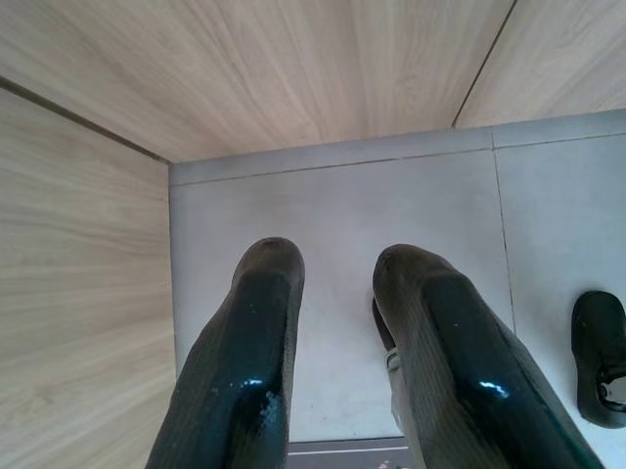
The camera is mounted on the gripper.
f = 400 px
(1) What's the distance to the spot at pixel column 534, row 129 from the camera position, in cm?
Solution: roughly 63.4 centimeters
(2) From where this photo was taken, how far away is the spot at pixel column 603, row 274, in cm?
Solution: roughly 60.1 centimeters
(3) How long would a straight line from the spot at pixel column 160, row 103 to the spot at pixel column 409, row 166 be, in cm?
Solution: roughly 39.6 centimeters
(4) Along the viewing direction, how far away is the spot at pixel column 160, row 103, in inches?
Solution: roughly 17.7 inches
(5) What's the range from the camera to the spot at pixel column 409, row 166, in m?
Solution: roughly 0.660 meters
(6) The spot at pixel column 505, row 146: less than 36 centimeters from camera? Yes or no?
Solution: no
